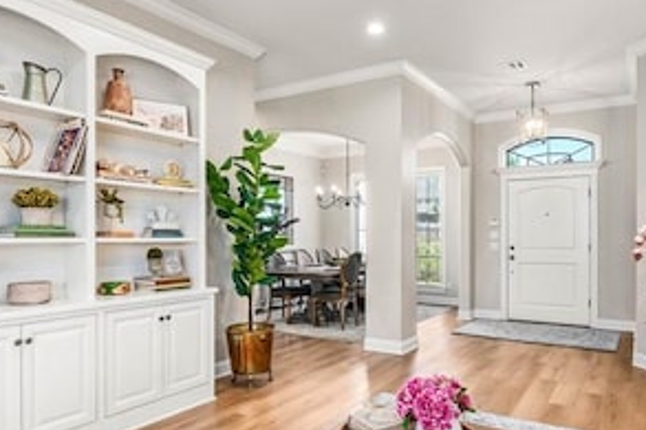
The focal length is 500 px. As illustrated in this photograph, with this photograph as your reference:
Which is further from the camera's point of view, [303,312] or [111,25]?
[303,312]

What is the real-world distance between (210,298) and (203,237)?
1.50 feet

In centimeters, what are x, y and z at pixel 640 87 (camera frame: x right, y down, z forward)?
(292, -115, 458)

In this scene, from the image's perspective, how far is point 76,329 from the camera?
2.86 metres

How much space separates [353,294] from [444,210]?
2943 mm

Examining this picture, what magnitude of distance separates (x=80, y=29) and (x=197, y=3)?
1.09 m

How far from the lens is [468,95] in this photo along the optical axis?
6280 millimetres

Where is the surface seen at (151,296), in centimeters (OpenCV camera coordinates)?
(-110, 54, 326)

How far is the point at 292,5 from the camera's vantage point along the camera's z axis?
393 centimetres

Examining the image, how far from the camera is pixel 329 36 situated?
14.8ft

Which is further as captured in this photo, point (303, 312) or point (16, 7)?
point (303, 312)

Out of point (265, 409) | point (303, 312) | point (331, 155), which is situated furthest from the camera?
point (331, 155)

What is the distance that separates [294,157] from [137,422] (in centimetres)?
661

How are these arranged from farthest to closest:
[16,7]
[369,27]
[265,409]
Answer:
[369,27] → [265,409] → [16,7]

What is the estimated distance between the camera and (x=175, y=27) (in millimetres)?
4075

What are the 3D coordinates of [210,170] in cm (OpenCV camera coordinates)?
(-88, -33, 405)

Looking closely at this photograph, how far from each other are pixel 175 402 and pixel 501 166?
545 centimetres

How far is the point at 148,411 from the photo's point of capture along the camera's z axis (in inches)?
126

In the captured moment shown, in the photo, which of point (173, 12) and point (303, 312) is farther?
point (303, 312)

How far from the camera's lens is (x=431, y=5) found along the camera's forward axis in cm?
389

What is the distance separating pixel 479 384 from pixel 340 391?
3.73ft

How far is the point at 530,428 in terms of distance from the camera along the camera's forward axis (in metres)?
3.01

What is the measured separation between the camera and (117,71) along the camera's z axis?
3.40 meters
